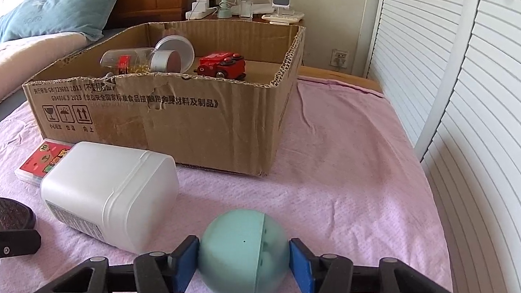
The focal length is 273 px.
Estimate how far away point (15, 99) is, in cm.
52.1
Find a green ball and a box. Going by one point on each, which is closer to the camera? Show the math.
Green ball: at (242, 255), depth ≈ 11.4 cm
Box: at (195, 120), depth ≈ 17.9 cm
Comparison: 11.4 < 17.9
Closer: green ball
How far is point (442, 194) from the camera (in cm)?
41.8
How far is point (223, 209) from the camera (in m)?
0.187
